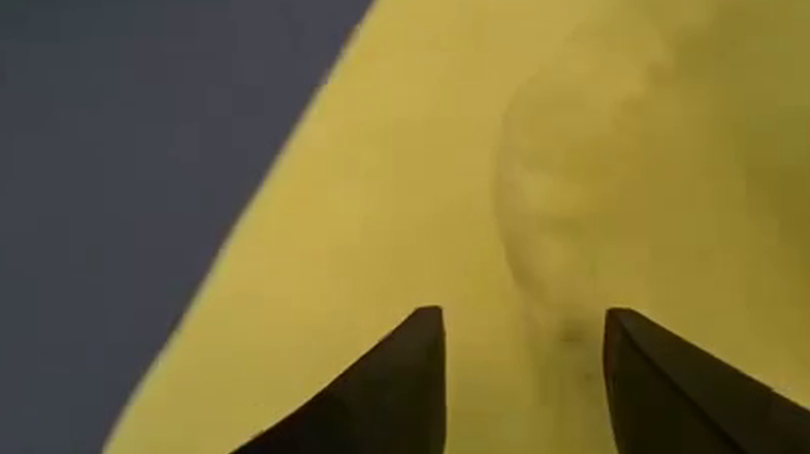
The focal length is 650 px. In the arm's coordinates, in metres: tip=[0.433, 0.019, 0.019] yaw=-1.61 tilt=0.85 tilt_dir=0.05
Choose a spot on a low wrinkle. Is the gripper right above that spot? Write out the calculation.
Low wrinkle: at (539, 242)
Where the gripper would land: (522, 371)
Offset right in the picture ≈ 0.005 m
Offset up in the picture ≈ 0.027 m
Picture right, in the arm's axes = (cos(yaw), sin(yaw)) = (cos(-1.61), sin(-1.61)) = (-0.039, -0.999)
Picture up, in the arm's axes = (-sin(yaw), cos(yaw)) = (0.999, -0.039)
Move = offset right × picture right + offset up × picture up = 0.005 × (-0.039, -0.999) + 0.027 × (0.999, -0.039) = (0.027, -0.006) m
Target = tip + move = (0.433, 0.019) + (0.027, -0.006) = (0.460, 0.013) m
Length of the move = √(0.027² + (-0.006)²) = 0.028 m
Lined up (within 0.02 m)? 0.028 ≥ 0.02, so no
